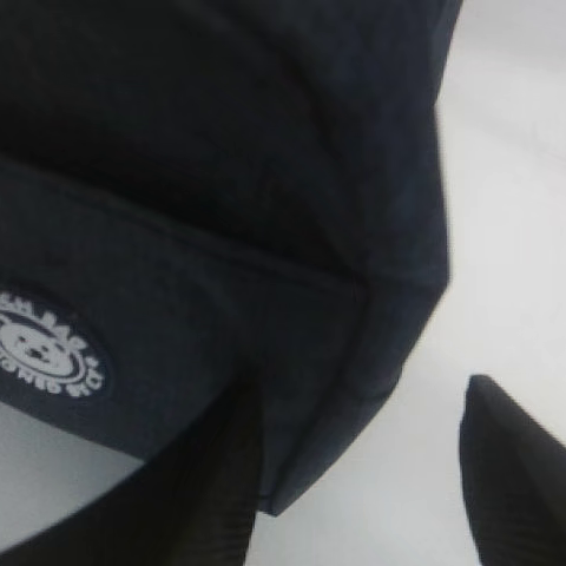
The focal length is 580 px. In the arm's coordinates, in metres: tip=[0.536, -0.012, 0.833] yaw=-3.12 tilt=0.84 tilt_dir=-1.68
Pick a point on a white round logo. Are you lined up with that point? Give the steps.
White round logo: at (25, 339)
Where the gripper would land if lowered vertically: (332, 470)
Error right in the picture ≈ -0.069 m
Error up in the picture ≈ 0.016 m
Picture right, in the arm's axes = (cos(yaw), sin(yaw)) = (cos(-3.12), sin(-3.12)) = (-1.000, -0.022)
Picture up, in the arm's axes = (-sin(yaw), cos(yaw)) = (0.022, -1.000)
Move = error right × picture right + error up × picture up = -0.069 × (-1.000, -0.022) + 0.016 × (0.022, -1.000) = (0.069, -0.014) m
Goal = tip + move = (0.536, -0.012) + (0.069, -0.014) = (0.605, -0.026) m
Length of the move = √(0.069² + (-0.014)²) = 0.070 m
Lined up (within 0.02 m)? 0.070 ≥ 0.02, so no
